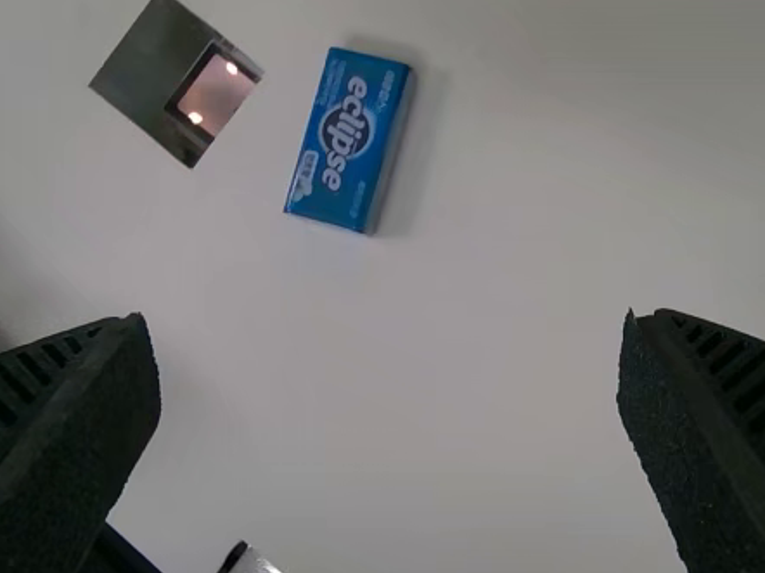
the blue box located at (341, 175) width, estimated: 3.9 centimetres
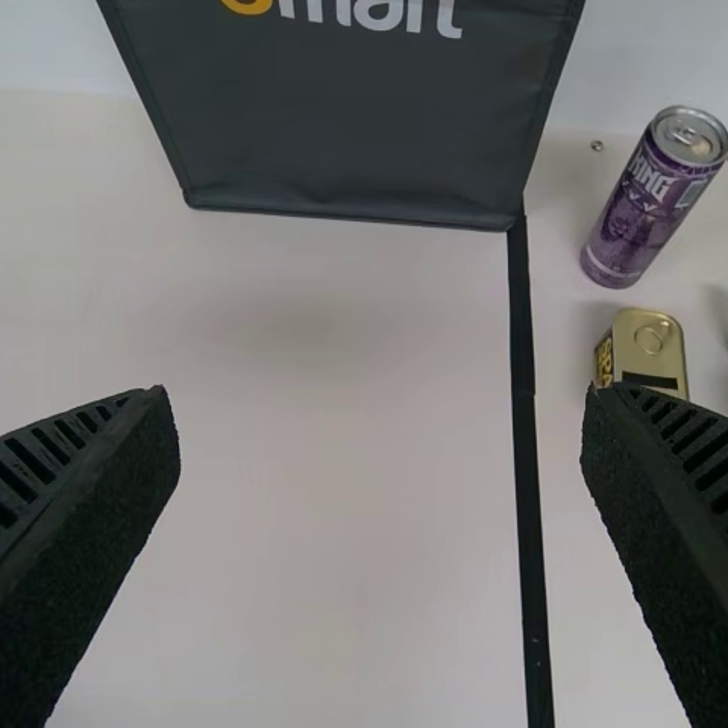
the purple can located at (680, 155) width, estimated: 5.3 centimetres
